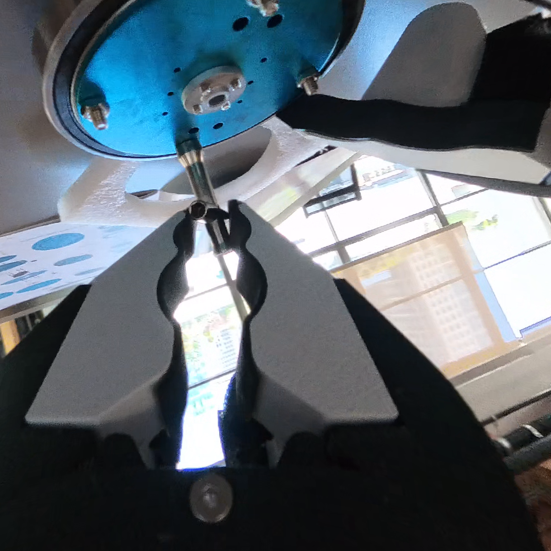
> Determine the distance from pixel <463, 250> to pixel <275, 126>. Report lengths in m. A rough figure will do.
4.5
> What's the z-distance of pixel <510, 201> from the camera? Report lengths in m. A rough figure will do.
4.5
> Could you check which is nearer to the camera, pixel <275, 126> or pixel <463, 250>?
pixel <275, 126>
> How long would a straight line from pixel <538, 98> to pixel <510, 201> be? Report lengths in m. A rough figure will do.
5.0
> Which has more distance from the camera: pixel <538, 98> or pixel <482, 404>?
pixel <482, 404>
